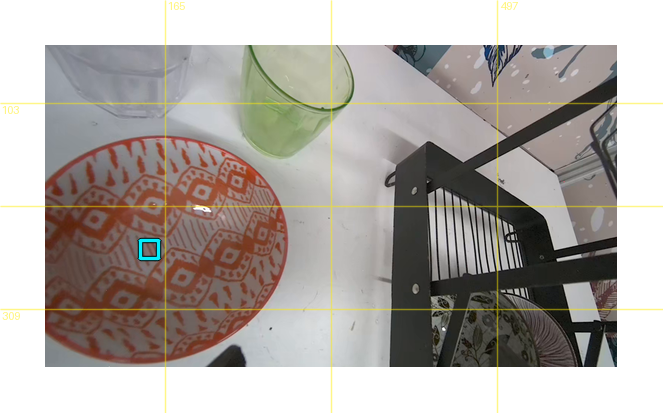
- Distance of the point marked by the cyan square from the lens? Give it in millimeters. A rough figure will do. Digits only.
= 166
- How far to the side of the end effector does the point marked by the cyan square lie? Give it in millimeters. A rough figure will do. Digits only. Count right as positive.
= -141
